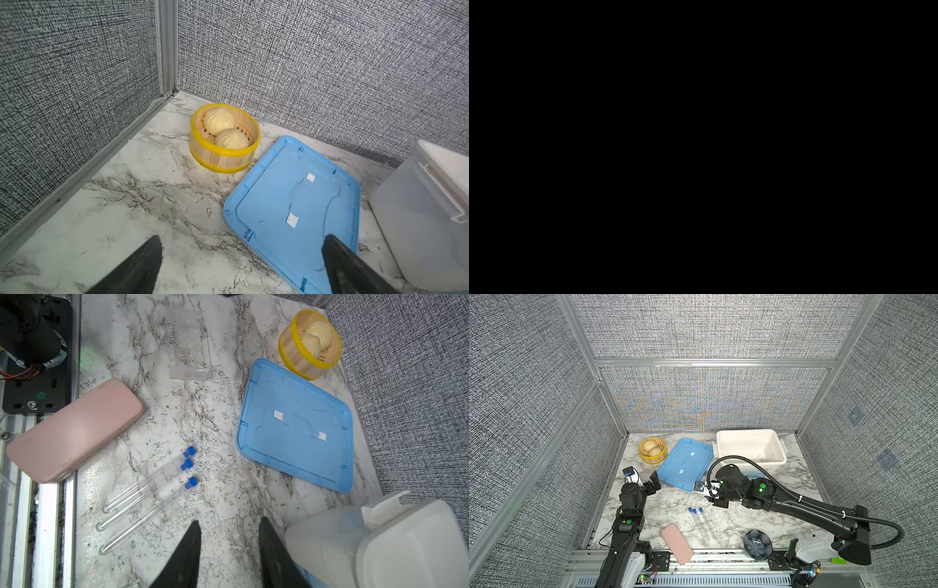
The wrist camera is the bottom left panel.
Q1. Camera view: the black base plate at (60, 390) left or right of the gripper?
A1. left

Q2. In the image seen by the wrist camera, must the arm shift upward or downward to aim at the black base plate at (60, 390)?
A2. up

Q3. how far away is the black base plate at (60, 390) from the camera in this shot
A3. 25.6cm

